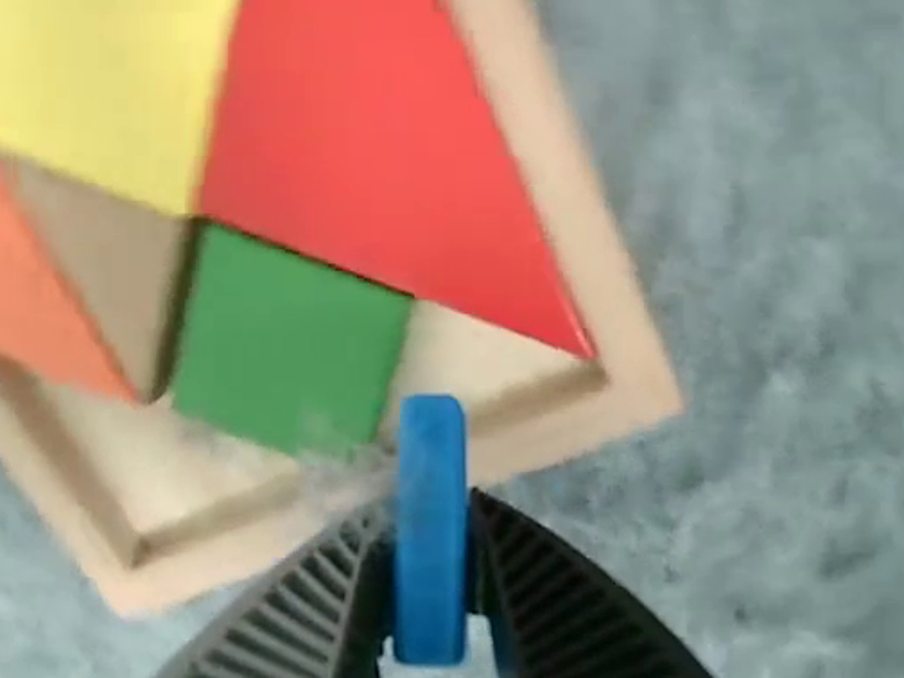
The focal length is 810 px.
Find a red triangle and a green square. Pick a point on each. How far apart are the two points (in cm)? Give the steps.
Red triangle: pixel (377, 146), depth: about 12.4 cm
Green square: pixel (287, 343), depth: about 13.8 cm
Difference across the image: about 3.4 cm
Depth difference = 13.8 - 12.4 = 1.4 cm
Total distance = sqrt(difference across the image^2 + depth difference^2) = sqrt(3.4^2 + 1.4^2) = 3.7 cm
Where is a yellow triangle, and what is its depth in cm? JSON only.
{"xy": [90, 76], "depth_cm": 12.6}
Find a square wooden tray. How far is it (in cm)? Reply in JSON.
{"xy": [617, 327], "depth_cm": 13.1}
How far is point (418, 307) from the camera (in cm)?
14.1
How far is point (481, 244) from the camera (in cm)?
12.8
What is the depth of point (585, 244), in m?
0.127
